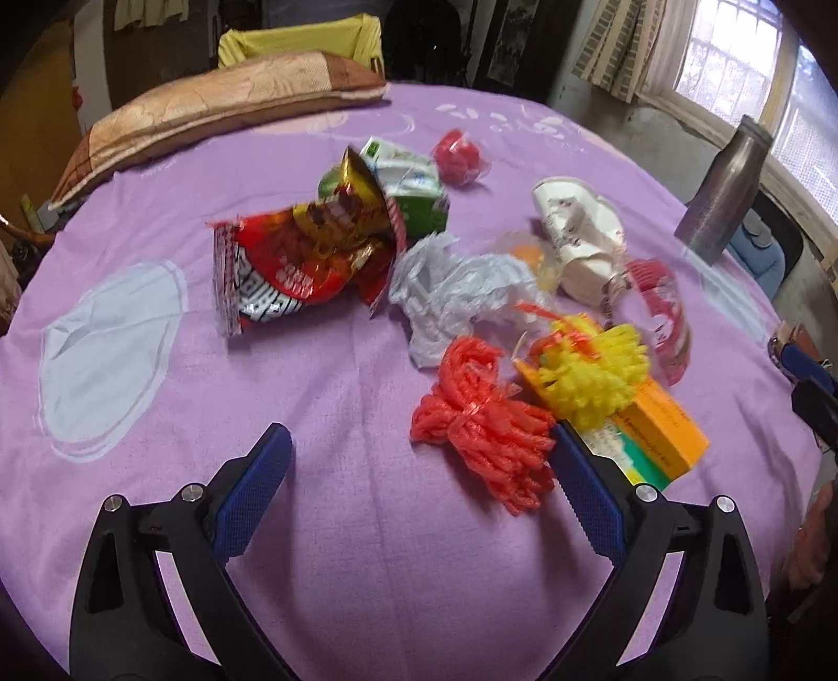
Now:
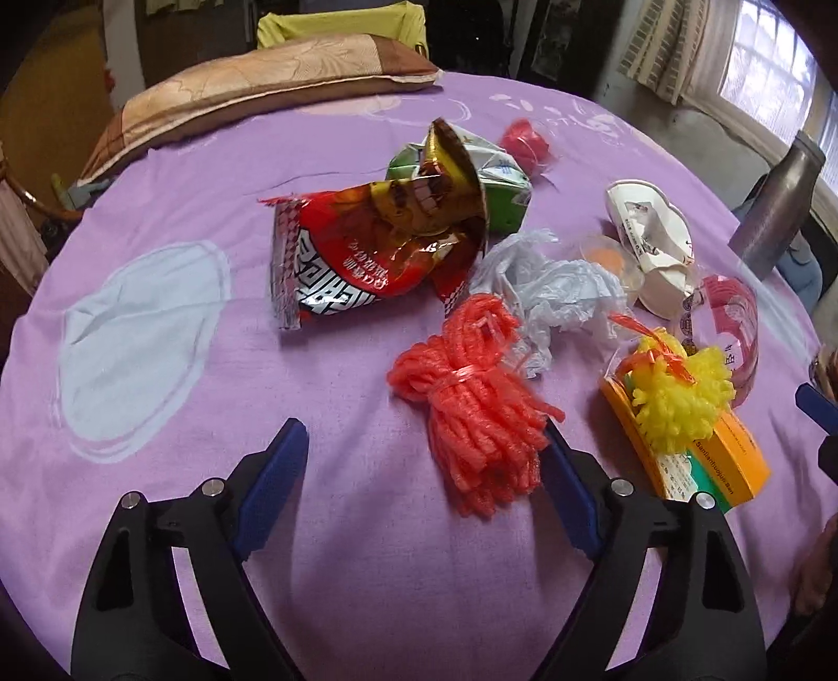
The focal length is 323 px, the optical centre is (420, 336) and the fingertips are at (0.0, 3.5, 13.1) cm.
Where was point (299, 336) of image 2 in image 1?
[242, 340]
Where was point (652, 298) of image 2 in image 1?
[576, 286]
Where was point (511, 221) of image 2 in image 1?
[437, 226]
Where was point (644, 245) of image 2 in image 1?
[565, 237]
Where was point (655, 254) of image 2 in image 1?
[577, 245]
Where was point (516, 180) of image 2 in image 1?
[431, 190]
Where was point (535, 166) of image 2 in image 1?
[465, 173]
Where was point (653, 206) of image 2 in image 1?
[579, 201]
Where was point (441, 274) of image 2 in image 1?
[365, 280]
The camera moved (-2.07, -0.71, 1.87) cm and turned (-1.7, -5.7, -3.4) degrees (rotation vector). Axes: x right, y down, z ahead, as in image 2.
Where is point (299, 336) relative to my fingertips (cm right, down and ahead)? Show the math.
In image 1: (242, 340)
Lens distortion: too large to triangulate
Estimated depth ≈ 14.4 cm
Right of the camera ≈ -5.7 cm
Down from the camera ≈ 0.0 cm
Offset = (right, down, depth) − fingertips = (-5.7, 0.0, 14.4) − (0.0, 3.5, 13.1) = (-5.7, -3.5, 1.3) cm
Between the fingers? no
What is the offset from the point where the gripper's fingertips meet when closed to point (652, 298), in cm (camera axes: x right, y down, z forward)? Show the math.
In image 1: (576, 286)
Lens distortion: too large to triangulate
Estimated depth ≈ 15.9 cm
Right of the camera ≈ 14.2 cm
Down from the camera ≈ -2.3 cm
Offset = (right, down, depth) − fingertips = (14.2, -2.3, 15.9) − (0.0, 3.5, 13.1) = (14.2, -5.8, 2.8) cm
Between the fingers? no
